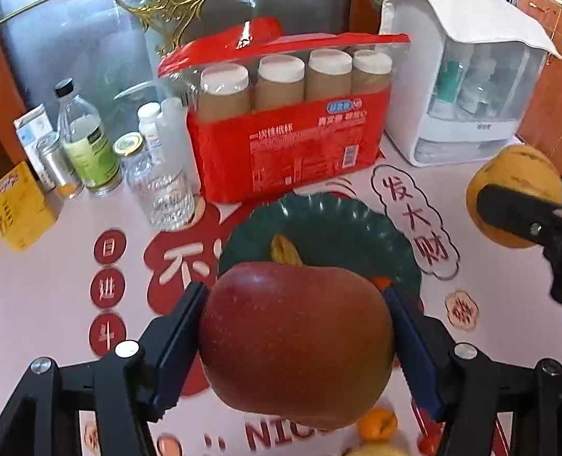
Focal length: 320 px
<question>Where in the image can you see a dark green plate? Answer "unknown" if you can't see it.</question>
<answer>[335, 228]</answer>
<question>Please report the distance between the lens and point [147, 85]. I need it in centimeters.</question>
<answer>45.5</answer>
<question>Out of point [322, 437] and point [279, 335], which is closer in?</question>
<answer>point [279, 335]</answer>
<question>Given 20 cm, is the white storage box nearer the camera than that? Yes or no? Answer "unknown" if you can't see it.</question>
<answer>No.</answer>
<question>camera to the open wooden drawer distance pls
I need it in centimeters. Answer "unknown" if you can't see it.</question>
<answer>unknown</answer>
